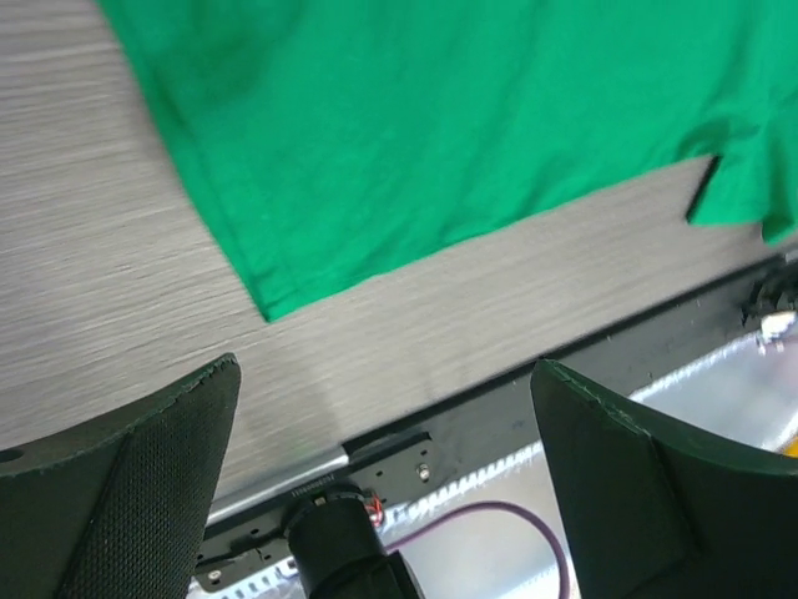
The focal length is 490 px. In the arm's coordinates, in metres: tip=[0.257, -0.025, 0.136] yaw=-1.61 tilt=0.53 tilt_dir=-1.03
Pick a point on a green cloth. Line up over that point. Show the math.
Green cloth: pixel (347, 137)
Where the gripper would land: (280, 211)
Offset right in the image: about 0.036 m
Offset up in the image: about 0.031 m
Image right, in the arm's axes = (cos(yaw), sin(yaw)) = (cos(-1.61), sin(-1.61)) = (-0.039, -0.999)
Image up, in the arm's axes = (-sin(yaw), cos(yaw)) = (0.999, -0.039)
Move = offset right * image right + offset up * image up = 0.036 * (-0.039, -0.999) + 0.031 * (0.999, -0.039) = (0.030, -0.037) m
New position = tip + move = (0.257, -0.025) + (0.030, -0.037) = (0.287, -0.062) m
Distance to move = sqrt(0.030^2 + (-0.037)^2) = 0.048 m
Lined up before the move (within 0.02 m)? 0.048 >= 0.02, so no
